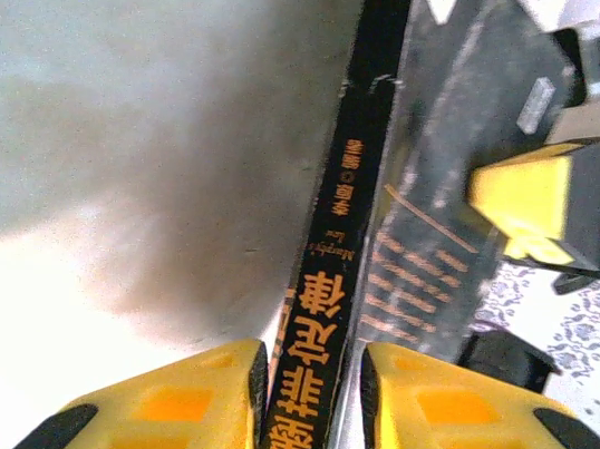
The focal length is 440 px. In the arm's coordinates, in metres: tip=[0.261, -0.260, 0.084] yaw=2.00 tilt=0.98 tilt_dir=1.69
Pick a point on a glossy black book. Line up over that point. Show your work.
Glossy black book: pixel (347, 210)
Where the gripper would land: (315, 361)
Error right in the image ≈ 0.024 m
Error up in the image ≈ 0.022 m
Image right, in the arm's axes = (cos(yaw), sin(yaw)) = (cos(2.00), sin(2.00)) = (-0.416, 0.909)
Image up, in the arm's axes = (-sin(yaw), cos(yaw)) = (-0.909, -0.416)
Move = error right × image right + error up × image up = 0.024 × (-0.416, 0.909) + 0.022 × (-0.909, -0.416) = (-0.030, 0.013) m
New position = tip + move = (0.261, -0.260) + (-0.030, 0.013) = (0.231, -0.247) m
Length of the move = √((-0.030)² + 0.013²) = 0.033 m
Lined up to begin with (within 0.02 m)? 0.033 ≥ 0.02, so no
